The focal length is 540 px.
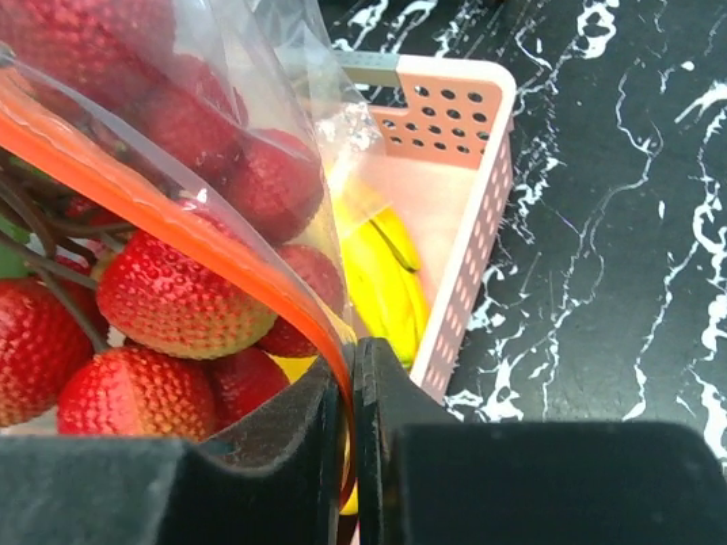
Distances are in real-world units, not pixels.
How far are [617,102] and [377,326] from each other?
203 mm

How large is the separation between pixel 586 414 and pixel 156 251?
8.99 inches

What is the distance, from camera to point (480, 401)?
0.283m

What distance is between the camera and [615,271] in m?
0.282

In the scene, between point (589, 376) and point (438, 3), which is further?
point (438, 3)

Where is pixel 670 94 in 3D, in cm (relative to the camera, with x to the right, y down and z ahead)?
(18.0, -10.5, 30.6)

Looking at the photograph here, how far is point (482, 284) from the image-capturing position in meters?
0.306

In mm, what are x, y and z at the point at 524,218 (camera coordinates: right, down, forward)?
(95, -31, 311)

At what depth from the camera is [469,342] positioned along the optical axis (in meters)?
0.296

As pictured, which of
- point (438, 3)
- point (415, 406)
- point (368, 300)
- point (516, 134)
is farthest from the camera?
point (438, 3)

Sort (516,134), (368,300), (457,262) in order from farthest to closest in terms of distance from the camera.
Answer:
(516,134)
(368,300)
(457,262)

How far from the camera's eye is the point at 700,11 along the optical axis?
12.52 inches

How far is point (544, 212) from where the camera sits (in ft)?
1.011

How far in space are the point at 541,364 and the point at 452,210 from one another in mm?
105

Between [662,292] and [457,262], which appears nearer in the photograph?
[457,262]

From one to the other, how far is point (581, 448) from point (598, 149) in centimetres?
31.5

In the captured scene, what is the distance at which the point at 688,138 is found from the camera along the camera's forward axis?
0.962 feet

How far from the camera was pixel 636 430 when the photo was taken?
34 mm

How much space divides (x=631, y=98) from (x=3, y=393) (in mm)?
336

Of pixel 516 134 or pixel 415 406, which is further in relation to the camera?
pixel 516 134

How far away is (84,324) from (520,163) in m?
0.264

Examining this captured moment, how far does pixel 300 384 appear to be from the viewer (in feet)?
0.345

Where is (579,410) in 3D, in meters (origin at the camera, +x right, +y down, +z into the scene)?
(0.110, 0.070, 0.264)
